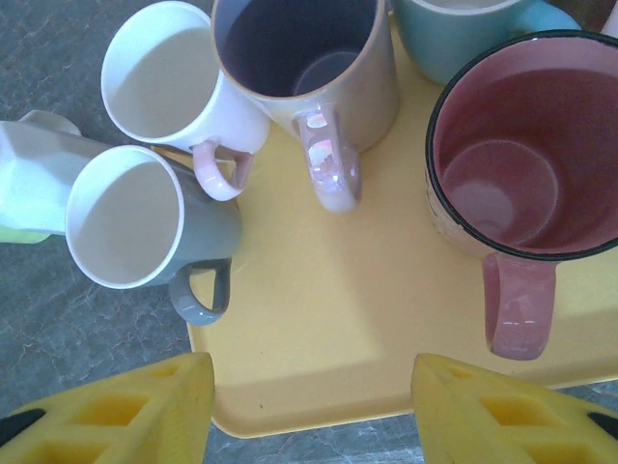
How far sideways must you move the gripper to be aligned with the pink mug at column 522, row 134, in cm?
right: 12.9 cm

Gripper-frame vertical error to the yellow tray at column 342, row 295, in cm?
down: 9.1 cm

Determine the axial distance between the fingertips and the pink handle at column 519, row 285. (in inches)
about 2.2 in

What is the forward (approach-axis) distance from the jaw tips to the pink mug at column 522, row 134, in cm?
about 16.4 cm

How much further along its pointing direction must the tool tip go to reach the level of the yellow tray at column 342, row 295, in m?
about 0.157 m

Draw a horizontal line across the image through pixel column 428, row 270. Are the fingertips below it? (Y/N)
Y

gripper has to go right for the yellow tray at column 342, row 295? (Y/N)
Y

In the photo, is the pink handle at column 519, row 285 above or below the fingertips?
above

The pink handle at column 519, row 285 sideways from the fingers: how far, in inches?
right: 3.2 in

